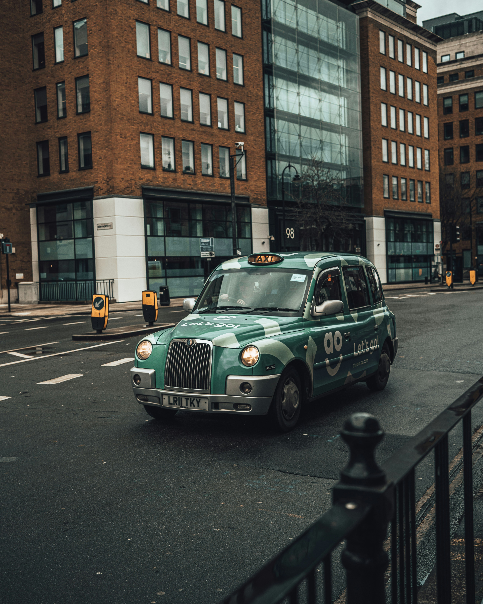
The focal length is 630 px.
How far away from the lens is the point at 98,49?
108 ft

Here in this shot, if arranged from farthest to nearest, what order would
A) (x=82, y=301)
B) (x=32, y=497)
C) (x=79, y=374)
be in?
1. (x=82, y=301)
2. (x=79, y=374)
3. (x=32, y=497)

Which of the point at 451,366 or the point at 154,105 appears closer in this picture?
the point at 451,366

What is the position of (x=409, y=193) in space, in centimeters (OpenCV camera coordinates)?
(1564, -1008, 5812)

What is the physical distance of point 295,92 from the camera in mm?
45719

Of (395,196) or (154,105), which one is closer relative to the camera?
(154,105)

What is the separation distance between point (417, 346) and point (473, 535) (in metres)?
10.3

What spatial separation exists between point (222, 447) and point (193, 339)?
1.14 metres

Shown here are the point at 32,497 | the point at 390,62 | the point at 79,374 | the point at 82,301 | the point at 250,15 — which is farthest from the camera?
the point at 390,62

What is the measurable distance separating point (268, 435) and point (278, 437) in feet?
0.49

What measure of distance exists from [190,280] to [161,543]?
3317 centimetres

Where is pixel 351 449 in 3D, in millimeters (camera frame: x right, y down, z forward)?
(259, 346, 1471)

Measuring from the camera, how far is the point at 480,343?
13125 mm

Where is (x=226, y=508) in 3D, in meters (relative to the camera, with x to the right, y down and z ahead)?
(-0.10, 1.48, 4.46)

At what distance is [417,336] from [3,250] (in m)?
19.9

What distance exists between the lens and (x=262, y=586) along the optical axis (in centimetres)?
121

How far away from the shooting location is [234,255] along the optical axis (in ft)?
121

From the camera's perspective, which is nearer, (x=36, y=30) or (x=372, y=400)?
(x=372, y=400)

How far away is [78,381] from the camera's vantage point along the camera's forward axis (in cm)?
984

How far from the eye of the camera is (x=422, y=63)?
6038cm

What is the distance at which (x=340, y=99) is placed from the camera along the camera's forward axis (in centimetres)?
5062

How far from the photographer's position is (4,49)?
35.7 metres

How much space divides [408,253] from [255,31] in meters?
25.2
